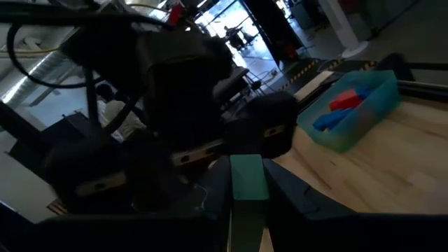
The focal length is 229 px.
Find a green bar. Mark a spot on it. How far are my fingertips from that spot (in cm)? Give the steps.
Where the fingertips would meet: pixel (248, 166), depth ≈ 10.9 cm
Green bar: pixel (246, 180), depth ≈ 9.1 cm
Ahead = object depth - fingertip depth = 9.1 - 10.9 = -1.8 cm
Right of the fingertips ≈ -0.2 cm
Down from the fingertips ≈ 0.2 cm
Distance = sqrt(ahead^2 + right^2 + down^2) = sqrt((-1.8)^2 + (-0.2)^2 + 0.2^2) = 1.8 cm
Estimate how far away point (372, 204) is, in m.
0.341
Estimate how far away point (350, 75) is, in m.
0.538
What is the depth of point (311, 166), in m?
0.484
